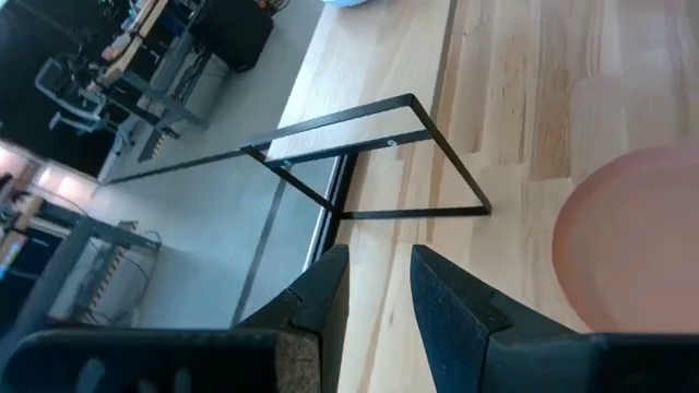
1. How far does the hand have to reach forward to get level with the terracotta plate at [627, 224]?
17.0 centimeters.
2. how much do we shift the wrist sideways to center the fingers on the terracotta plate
21.8 centimeters to the right.
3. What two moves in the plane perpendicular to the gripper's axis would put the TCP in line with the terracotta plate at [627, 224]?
21.8 centimeters to the right and 6.3 centimeters down.
